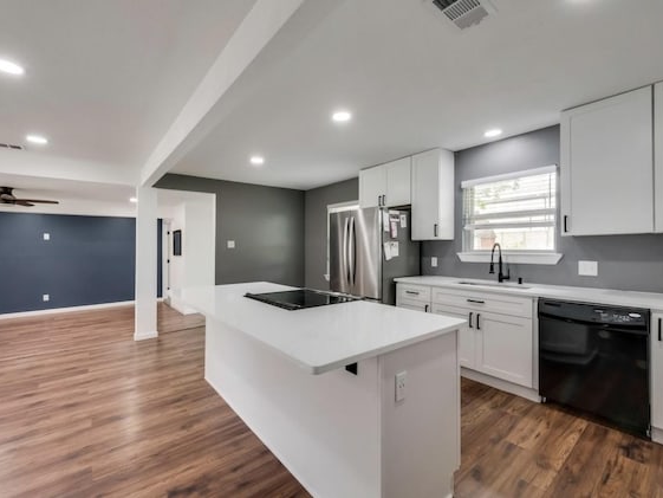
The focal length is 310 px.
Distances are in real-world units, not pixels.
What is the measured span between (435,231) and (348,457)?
8.80 feet

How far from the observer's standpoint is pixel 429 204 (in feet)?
11.9

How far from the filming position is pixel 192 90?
2.16 m

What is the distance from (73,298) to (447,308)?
728 centimetres

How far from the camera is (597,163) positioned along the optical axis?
8.20 ft

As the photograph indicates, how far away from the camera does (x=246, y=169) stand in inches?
174

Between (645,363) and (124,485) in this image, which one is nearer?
(124,485)

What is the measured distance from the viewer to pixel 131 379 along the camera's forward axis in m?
2.97

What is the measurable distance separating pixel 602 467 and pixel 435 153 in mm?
2923

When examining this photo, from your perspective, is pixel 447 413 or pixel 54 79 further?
pixel 54 79

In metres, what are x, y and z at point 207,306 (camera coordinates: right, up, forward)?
(-0.78, -0.36, 1.90)

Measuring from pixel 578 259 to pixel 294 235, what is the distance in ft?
14.0

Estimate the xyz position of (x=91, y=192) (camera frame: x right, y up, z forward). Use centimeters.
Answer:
(-384, 91, 478)

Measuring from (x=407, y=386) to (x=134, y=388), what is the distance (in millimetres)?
2660

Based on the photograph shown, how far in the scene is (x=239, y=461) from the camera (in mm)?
1859

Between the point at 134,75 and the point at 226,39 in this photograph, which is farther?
the point at 134,75

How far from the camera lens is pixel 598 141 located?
2478mm

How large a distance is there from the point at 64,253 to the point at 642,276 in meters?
8.76

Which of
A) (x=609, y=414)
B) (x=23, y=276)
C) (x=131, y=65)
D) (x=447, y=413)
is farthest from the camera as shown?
(x=23, y=276)

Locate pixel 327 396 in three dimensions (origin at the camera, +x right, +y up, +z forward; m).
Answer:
(-0.02, -0.72, 1.51)

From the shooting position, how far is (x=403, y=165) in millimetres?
3893

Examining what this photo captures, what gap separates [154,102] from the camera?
2348 millimetres

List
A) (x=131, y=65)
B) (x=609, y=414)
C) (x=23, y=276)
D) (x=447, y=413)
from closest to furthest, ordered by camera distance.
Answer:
1. (x=447, y=413)
2. (x=131, y=65)
3. (x=609, y=414)
4. (x=23, y=276)
